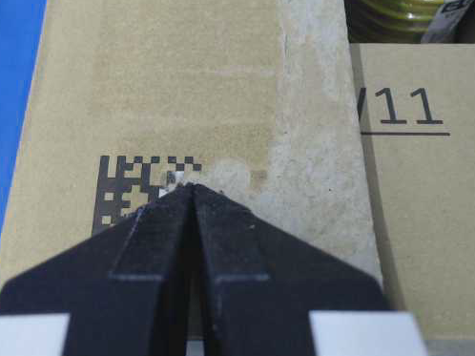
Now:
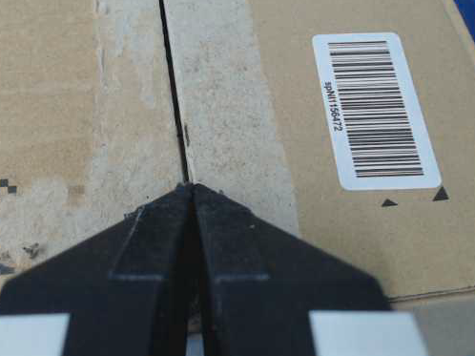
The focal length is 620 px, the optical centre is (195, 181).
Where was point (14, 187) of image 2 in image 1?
[199, 165]
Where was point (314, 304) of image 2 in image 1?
on the gripper
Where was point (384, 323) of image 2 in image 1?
on the gripper
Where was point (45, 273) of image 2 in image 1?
on the gripper
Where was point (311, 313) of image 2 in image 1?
on the gripper
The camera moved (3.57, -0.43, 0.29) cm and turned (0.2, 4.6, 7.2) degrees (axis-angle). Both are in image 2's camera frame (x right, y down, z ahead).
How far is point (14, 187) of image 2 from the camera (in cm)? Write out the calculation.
Match in image 1: (199, 165)
Lens distortion: small
Without the rotation = (199, 165) rotated by (-0.2, -4.6, -7.2) degrees = (147, 170)
Parallax in x = 147 - 14 = 133 px
Pixels from centre = 147 - 195 = -48 px
Depth = (focal length * move right - pixels from centre * move ahead) / parallax = (620 * 3.57 - (-48) * 0.29) / 133 = (2213.4 - (-13.92)) / 133 = 2227.32 / 133 = 16.7 cm
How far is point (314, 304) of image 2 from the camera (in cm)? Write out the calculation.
Match in image 1: it moves with the camera, so can't triangulate
Estimated depth ~ 8.7 cm
